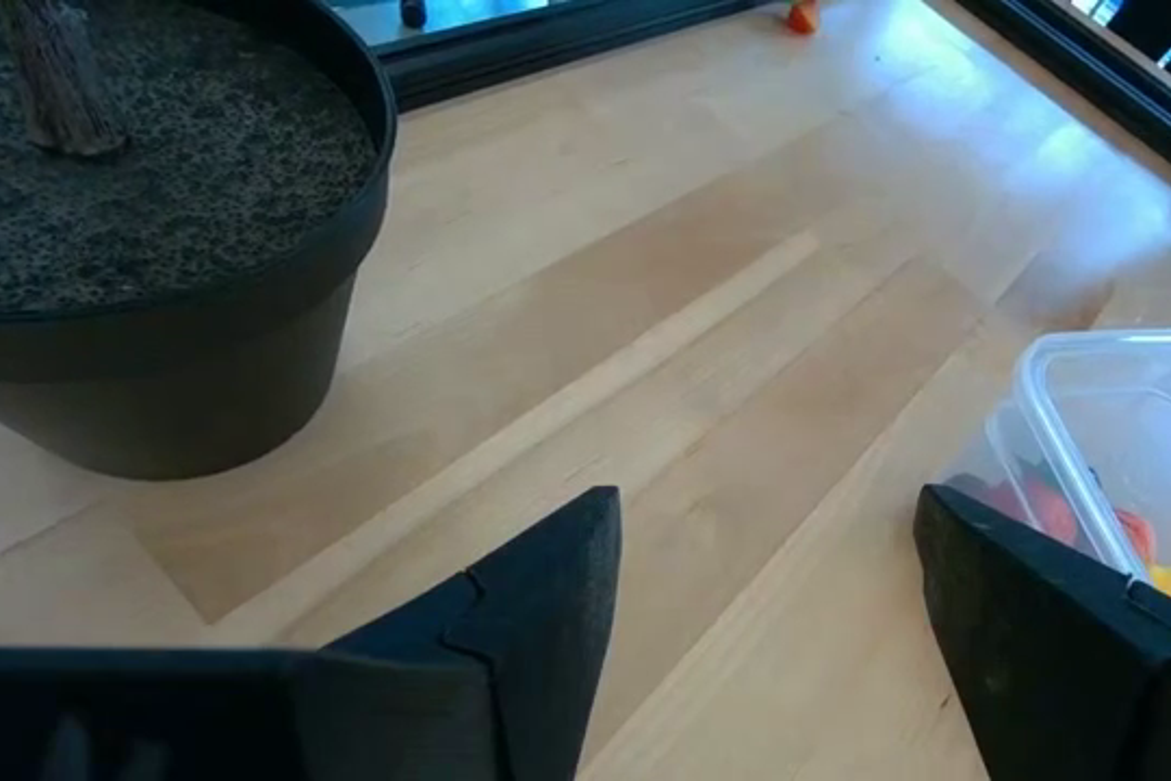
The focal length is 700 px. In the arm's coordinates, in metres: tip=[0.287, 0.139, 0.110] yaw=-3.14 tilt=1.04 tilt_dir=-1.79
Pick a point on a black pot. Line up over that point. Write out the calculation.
Black pot: pixel (163, 387)
Going straight down, the gripper lands at: (571, 708)
Gap right in the picture ≈ -0.108 m
Gap up in the picture ≈ 0.040 m
Picture right, in the arm's axes = (cos(yaw), sin(yaw)) = (cos(-3.14), sin(-3.14)) = (-1.000, -0.002)
Picture up, in the arm's axes = (-sin(yaw), cos(yaw)) = (0.002, -1.000)
Move = gap right * picture right + gap up * picture up = -0.108 * (-1.000, -0.002) + 0.040 * (0.002, -1.000) = (0.108, -0.040) m
Goal = tip + move = (0.287, 0.139) + (0.108, -0.040) = (0.395, 0.099) m
Distance to move = sqrt(0.108^2 + (-0.040)^2) = 0.115 m
Lined up already (within 0.02 m)? 0.115 >= 0.02, so no
